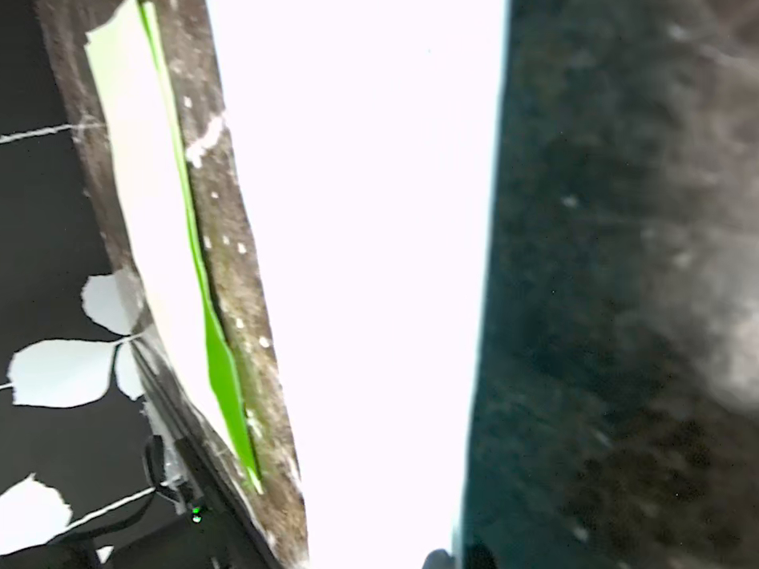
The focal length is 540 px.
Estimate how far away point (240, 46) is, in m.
0.145
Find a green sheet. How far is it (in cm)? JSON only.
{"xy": [127, 59], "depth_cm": 24.3}
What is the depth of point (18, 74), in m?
0.497
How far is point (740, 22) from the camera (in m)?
0.051
